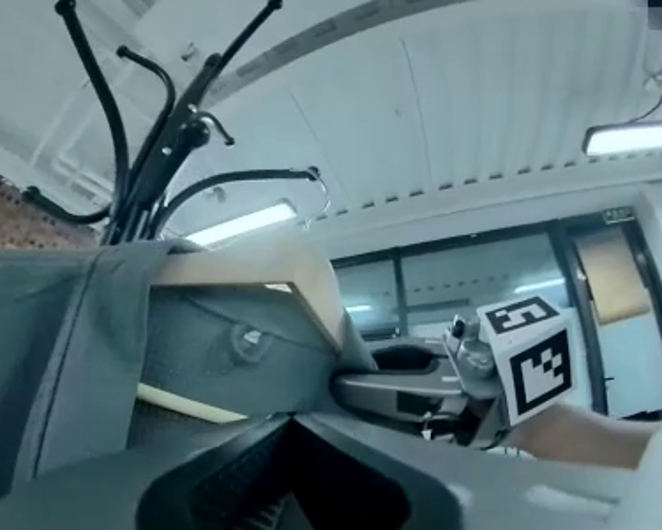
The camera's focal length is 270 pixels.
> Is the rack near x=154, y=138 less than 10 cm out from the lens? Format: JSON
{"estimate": false}
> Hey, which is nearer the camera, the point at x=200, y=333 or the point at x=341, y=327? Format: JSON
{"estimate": "point at x=200, y=333"}
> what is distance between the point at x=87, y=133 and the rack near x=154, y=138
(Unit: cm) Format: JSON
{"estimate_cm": 226.2}
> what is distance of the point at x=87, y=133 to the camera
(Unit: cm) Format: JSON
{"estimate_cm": 149.3}
